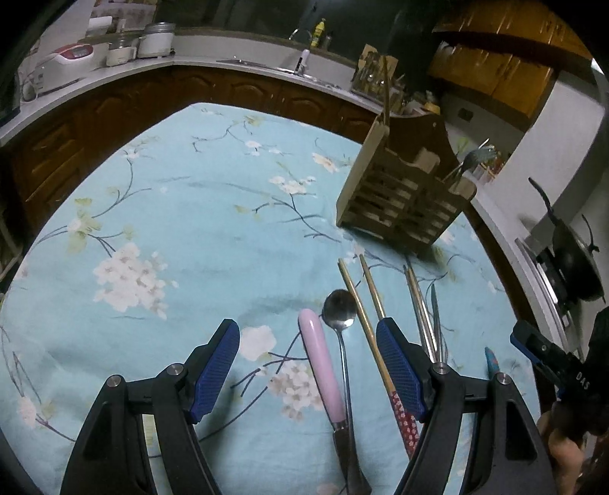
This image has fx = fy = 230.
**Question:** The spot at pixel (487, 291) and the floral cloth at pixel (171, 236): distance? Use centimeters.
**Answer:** 50.1 cm

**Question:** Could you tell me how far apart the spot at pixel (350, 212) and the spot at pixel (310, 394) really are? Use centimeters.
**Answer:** 21.3 cm

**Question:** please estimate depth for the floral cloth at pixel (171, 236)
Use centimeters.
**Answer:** 19.7 cm

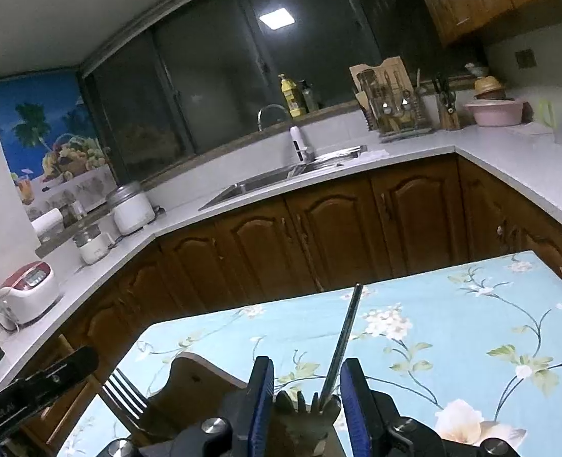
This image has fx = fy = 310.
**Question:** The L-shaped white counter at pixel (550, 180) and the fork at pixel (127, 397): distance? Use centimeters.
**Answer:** 79.9 cm

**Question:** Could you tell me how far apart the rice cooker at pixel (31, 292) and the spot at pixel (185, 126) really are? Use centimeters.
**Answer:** 146.5 cm

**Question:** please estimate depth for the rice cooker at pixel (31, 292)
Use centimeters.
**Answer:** 95.5 cm

